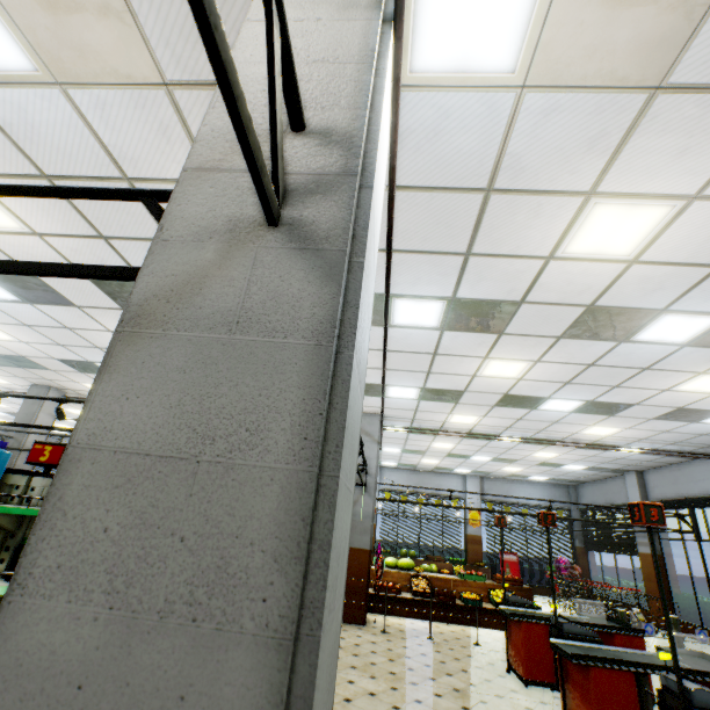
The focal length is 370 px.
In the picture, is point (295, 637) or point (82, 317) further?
point (82, 317)

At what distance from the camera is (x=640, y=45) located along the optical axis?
2.35 metres

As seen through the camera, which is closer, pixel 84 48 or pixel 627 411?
pixel 84 48

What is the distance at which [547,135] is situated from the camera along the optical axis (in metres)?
2.92

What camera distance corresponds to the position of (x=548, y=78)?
2567 millimetres

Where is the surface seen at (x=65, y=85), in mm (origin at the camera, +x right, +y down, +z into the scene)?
(-2288, -2132, 2968)

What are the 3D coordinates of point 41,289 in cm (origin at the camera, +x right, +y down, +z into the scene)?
(-505, -105, 601)

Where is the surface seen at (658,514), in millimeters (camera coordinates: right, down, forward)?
(2738, 1440, 3323)

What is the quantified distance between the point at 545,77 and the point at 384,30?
1.55 m

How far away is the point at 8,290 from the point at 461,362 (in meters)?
7.81

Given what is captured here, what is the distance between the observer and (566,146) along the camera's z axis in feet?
9.79

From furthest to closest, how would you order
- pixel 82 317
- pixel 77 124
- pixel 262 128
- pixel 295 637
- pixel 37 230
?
pixel 82 317 > pixel 37 230 > pixel 77 124 > pixel 262 128 > pixel 295 637

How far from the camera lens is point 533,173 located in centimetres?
323

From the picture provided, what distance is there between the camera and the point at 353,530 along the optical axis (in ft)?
30.4

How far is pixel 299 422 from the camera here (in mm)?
882

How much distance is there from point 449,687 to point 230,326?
7.05 meters

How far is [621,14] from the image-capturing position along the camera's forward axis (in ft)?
7.30

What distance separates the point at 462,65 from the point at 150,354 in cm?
283

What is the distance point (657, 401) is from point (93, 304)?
10.9 metres

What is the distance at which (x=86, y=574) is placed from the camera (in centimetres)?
77

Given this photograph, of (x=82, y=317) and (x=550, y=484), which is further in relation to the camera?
(x=550, y=484)

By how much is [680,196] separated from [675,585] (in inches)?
589

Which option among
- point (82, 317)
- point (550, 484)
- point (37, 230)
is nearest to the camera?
point (37, 230)
